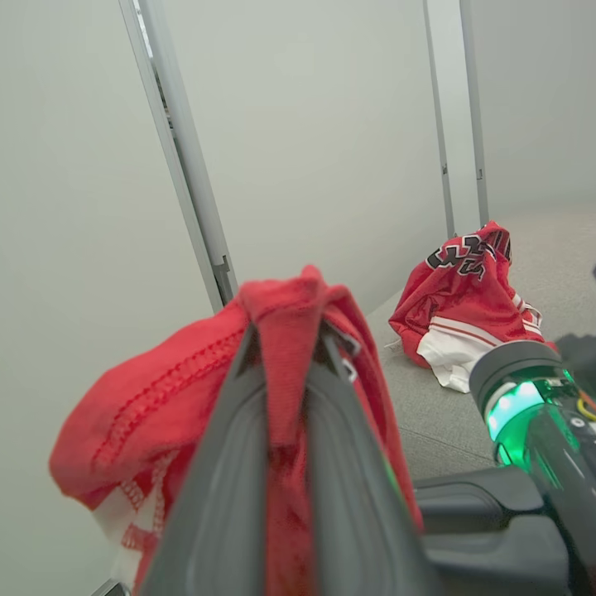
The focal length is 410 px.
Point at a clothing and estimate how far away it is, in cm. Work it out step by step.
Pixel: (460, 313)
Edges: (405, 352), (508, 282)
Span in pixels = sqrt((508 - 405)^2 + (352 - 282)^2) = 125 px
Actual span ≈ 15.0 cm
Distance = focal length * actual span / span in pixels = 410 * 15.0 / 125 = 49.2 cm
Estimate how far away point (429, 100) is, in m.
1.376
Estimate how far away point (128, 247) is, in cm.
65.8
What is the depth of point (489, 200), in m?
1.348
